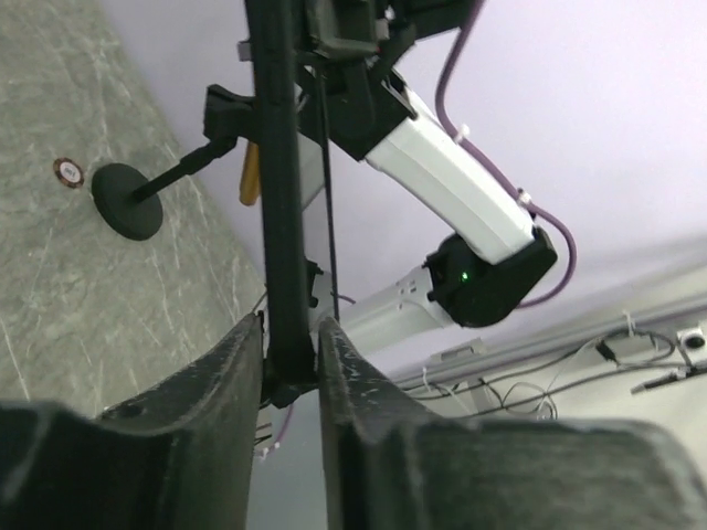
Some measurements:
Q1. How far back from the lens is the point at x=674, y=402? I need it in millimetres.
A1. Approximately 1105 mm.

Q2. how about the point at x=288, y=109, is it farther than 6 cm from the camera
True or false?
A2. true

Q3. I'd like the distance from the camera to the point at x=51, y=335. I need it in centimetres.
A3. It's roughly 45.2 cm from the lens.

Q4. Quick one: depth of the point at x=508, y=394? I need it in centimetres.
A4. I'd estimate 95.5 cm.

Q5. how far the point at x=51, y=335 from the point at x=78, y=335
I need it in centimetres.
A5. 3.1 cm

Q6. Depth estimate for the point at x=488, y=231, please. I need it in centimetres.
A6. Around 43.2 cm.

